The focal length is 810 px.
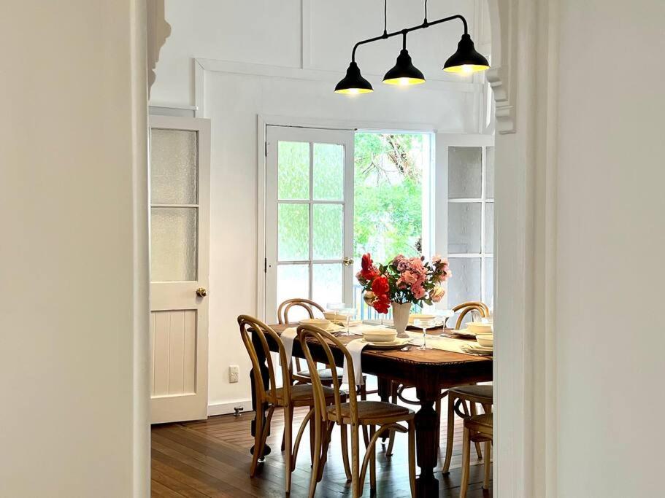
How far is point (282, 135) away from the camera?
6293mm

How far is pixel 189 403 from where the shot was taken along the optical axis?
229 inches

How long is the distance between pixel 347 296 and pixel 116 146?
4894mm

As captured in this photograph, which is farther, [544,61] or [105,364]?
[544,61]

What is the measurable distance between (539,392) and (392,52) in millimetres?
4597

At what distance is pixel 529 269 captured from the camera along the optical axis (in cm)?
256

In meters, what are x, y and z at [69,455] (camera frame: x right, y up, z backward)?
(-0.56, -0.44, -1.73)

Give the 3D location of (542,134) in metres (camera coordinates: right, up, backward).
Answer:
(0.66, 0.36, -2.56)

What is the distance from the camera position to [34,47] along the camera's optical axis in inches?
67.0

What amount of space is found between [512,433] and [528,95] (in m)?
1.09

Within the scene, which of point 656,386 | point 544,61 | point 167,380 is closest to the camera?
point 656,386

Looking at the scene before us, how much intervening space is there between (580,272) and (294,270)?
4.13m

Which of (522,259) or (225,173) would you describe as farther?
(225,173)

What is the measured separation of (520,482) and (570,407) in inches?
12.0

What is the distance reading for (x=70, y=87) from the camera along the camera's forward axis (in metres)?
1.74

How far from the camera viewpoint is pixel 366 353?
4066 millimetres

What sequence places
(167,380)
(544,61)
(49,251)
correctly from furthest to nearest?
(167,380)
(544,61)
(49,251)

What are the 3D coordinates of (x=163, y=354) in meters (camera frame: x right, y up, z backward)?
(-1.20, -0.75, -5.72)

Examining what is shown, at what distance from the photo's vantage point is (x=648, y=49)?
2.16 m

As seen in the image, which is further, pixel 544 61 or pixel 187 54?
pixel 187 54

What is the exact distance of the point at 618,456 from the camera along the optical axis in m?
2.26

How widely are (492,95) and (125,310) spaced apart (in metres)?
5.58

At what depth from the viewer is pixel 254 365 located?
4.57 m
